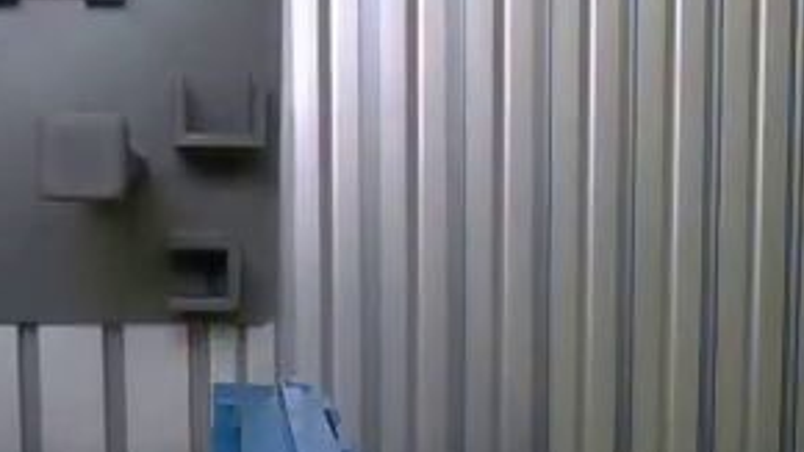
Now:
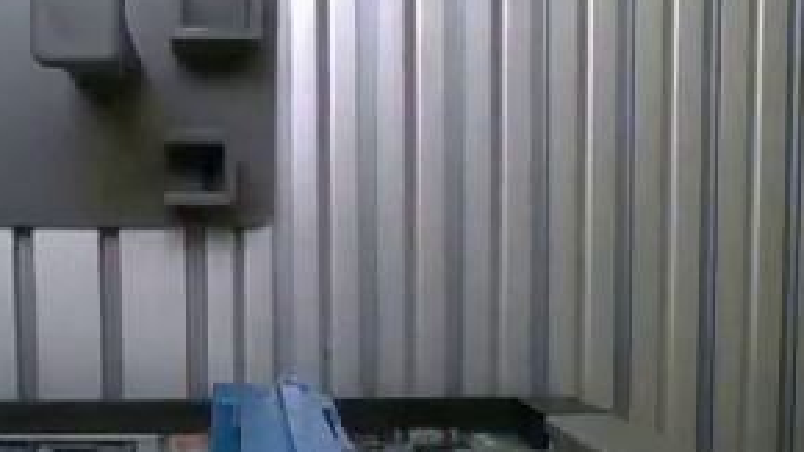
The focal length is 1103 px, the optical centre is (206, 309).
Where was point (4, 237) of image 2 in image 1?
[8, 332]
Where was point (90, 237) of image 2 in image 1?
[94, 331]
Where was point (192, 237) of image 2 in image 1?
[196, 333]
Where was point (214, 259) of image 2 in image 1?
[218, 355]
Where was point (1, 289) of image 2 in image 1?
[6, 383]
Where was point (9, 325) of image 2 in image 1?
[14, 421]
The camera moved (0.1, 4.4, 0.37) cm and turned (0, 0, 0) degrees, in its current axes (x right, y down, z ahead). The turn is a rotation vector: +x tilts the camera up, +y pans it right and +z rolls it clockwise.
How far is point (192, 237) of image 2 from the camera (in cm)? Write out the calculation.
Match in image 1: (196, 333)
Lens distortion: small
Without the rotation = (196, 333) rotated by (0, 0, 0) degrees = (196, 333)
Shift in y = 333 − 237 = 96 px
Pixels from centre = 333 − 309 = 24 px
Depth = (focal length × move down − pixels from centre × move ahead) ÷ shift = (1103 × 4.4 − 24 × 0.37) ÷ 96 = (4853.2 − 8.88) ÷ 96 = 4844.32 ÷ 96 = 50.5 cm
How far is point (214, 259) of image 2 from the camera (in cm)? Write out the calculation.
Match in image 1: (218, 355)
Lens distortion: small
Without the rotation = (218, 355) rotated by (0, 0, 0) degrees = (218, 355)
Shift in y = 355 − 259 = 96 px
Pixels from centre = 355 − 309 = 46 px
Depth = (focal length × move down − pixels from centre × move ahead) ÷ shift = (1103 × 4.4 − 46 × 0.37) ÷ 96 = (4853.2 − 17.02) ÷ 96 = 4836.18 ÷ 96 = 50.4 cm
